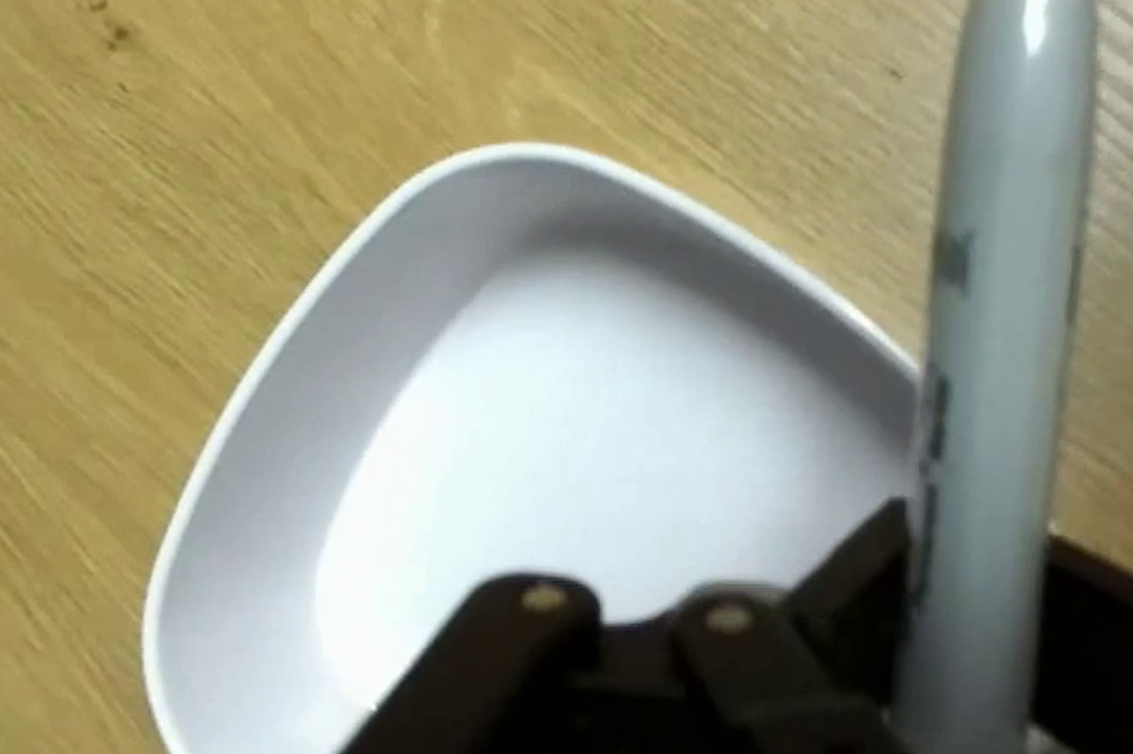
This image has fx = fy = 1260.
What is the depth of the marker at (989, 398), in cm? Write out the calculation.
Real span: about 1.5 cm
Edge pixels: (920, 395), (1064, 403)
Apparent span = sqrt((1064 - 920)^2 + (403 - 395)^2) = 144 px
Depth = focal length * real span / apparent span = 1260 * 1.5 / 144 = 13.1 cm
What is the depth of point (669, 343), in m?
0.309
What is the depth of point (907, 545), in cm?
14.4
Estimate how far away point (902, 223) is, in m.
0.293
